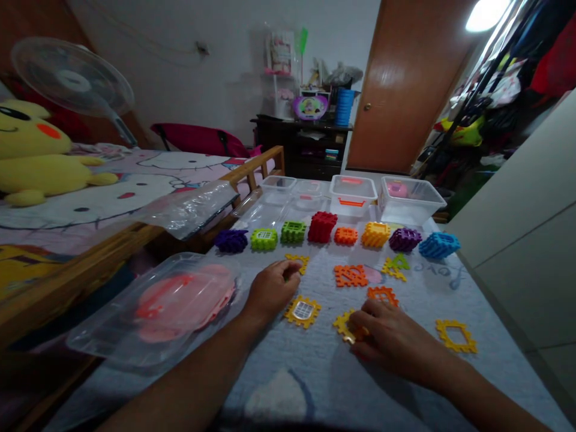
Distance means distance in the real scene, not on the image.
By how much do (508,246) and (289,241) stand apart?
3.190 feet

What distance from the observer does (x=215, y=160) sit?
124.1 cm

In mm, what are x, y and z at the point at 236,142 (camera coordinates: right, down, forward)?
(-321, -638, 1296)

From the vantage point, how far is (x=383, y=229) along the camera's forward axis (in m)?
0.415

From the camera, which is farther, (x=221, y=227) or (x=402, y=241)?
(x=221, y=227)

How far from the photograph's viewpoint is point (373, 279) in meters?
0.368

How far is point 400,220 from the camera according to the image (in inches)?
21.37

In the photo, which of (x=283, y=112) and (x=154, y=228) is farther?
(x=283, y=112)

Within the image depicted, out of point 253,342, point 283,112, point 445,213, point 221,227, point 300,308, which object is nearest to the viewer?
point 253,342

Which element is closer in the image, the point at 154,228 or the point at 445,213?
the point at 154,228

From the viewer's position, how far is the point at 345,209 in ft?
1.916

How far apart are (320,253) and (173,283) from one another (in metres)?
0.285

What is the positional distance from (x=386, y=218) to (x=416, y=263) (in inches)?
8.75

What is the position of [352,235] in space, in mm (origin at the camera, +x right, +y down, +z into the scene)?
(161, 64, 447)

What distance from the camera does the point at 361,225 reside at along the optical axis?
1.742 ft

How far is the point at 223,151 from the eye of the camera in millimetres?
1275

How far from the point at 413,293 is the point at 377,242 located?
0.512ft

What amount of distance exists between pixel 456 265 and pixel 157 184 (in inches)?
46.53

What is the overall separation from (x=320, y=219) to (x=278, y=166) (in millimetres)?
881

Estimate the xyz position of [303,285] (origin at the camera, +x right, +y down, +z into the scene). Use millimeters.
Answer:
(33, 182, 371)

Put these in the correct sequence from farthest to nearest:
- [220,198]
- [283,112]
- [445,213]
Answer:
[283,112] > [445,213] > [220,198]

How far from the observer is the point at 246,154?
137.4 cm

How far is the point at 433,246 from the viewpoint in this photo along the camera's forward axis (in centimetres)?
38.1
